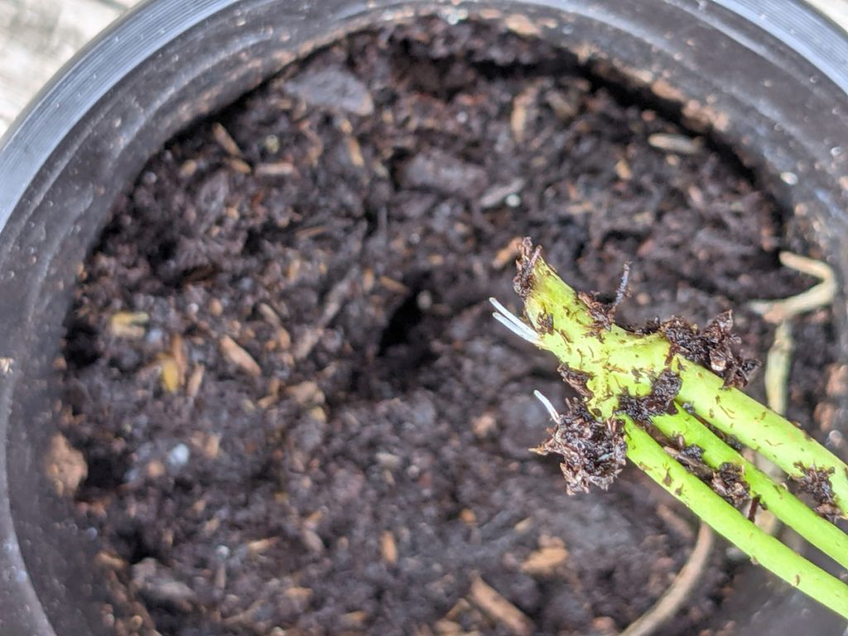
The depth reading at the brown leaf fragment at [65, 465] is 21.6 cm.
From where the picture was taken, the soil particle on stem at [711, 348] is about 20.3 cm away.
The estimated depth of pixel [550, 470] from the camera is 23.9 cm.
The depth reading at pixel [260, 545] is 23.3 cm.
